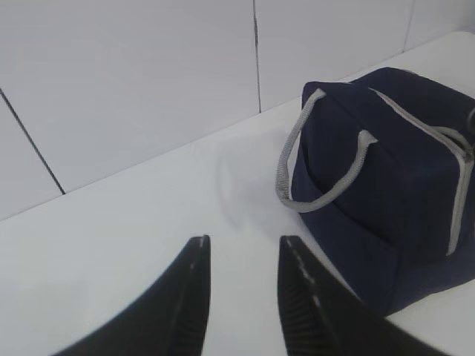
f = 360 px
The distance from the fingertips to the grey zipper at x=464, y=156 is 263 mm.
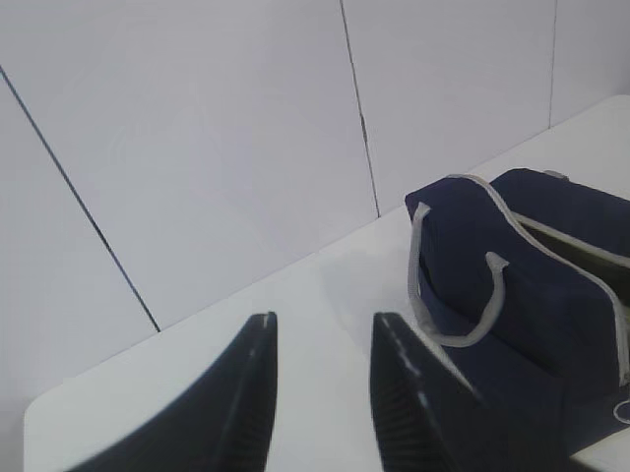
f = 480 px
The distance from the fingertips to the grey webbing handle at x=495, y=261 is 311 mm.
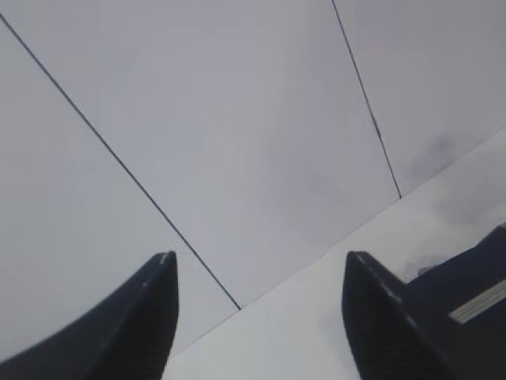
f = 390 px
The distance from the fingertips to the grey textured strip at x=492, y=296 is 304 mm.
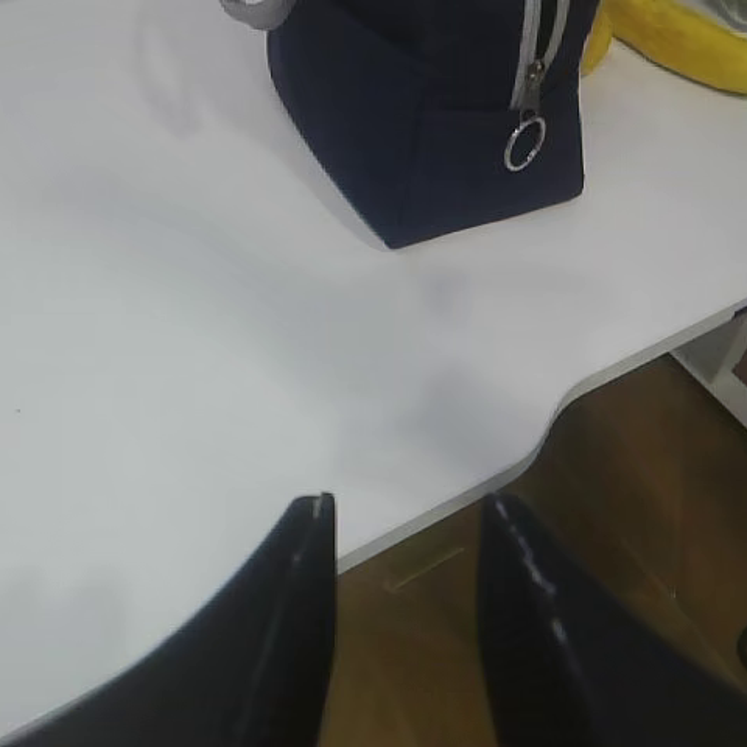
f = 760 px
The distance from the fingertips to the bag at x=436, y=108 is 310 mm.
